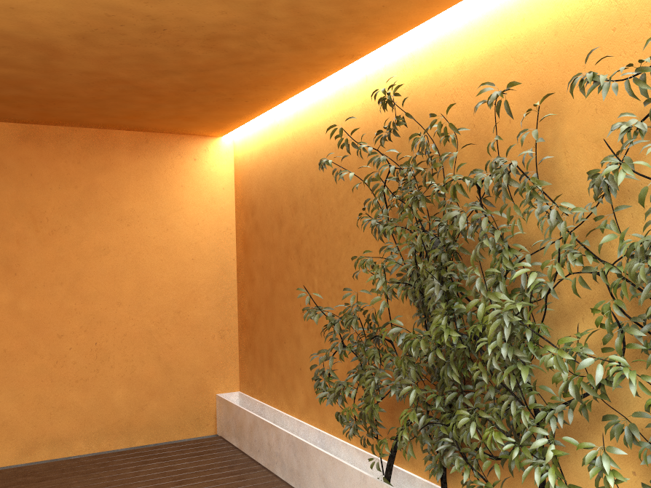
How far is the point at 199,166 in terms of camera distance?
21.2ft

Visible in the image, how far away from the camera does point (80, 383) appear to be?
5.86 meters

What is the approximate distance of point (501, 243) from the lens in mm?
2854

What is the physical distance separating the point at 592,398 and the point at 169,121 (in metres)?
4.35

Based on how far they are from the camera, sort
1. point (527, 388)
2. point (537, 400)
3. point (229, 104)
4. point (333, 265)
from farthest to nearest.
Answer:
point (229, 104) → point (333, 265) → point (537, 400) → point (527, 388)

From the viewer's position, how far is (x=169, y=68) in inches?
168

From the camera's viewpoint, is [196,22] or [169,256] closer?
[196,22]

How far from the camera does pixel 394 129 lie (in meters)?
3.68

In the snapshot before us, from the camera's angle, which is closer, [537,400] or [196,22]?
[537,400]

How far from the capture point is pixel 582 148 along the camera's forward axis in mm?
2786

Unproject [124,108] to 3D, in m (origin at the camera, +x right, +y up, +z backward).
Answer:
(-1.64, 1.11, -5.26)

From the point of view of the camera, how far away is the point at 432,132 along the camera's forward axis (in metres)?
3.71

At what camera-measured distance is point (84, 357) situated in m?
5.89

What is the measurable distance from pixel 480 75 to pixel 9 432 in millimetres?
4886

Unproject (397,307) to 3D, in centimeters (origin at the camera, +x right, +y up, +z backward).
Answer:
(45, -40, -403)

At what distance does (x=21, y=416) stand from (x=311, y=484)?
278 cm

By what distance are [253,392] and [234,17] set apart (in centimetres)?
387

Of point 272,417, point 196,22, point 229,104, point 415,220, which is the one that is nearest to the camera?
point 196,22

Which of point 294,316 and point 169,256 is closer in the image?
point 294,316

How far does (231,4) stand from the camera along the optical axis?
3.23 m

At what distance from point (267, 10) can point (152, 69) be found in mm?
1256

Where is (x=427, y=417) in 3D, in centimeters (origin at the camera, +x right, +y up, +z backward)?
(50, -85, -316)

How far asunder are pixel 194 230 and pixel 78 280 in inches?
47.1
